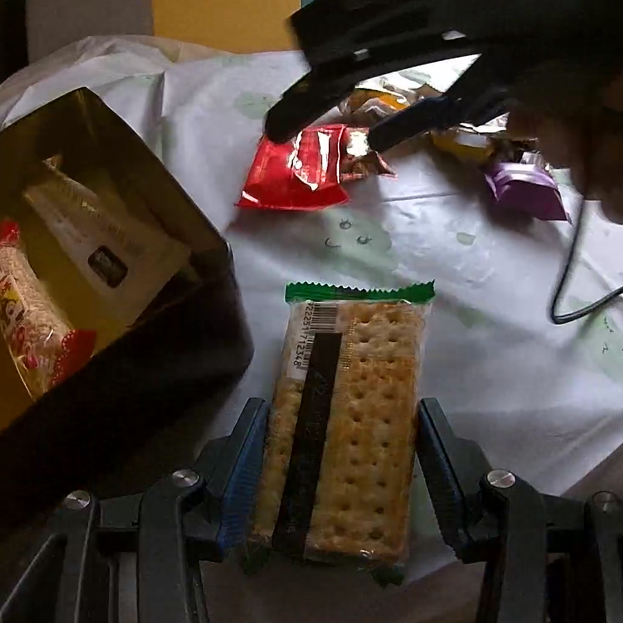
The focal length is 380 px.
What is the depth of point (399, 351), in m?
0.12
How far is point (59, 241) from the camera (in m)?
0.17
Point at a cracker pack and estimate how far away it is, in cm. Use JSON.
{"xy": [337, 467], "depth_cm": 10.0}
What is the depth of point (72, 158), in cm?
22.7
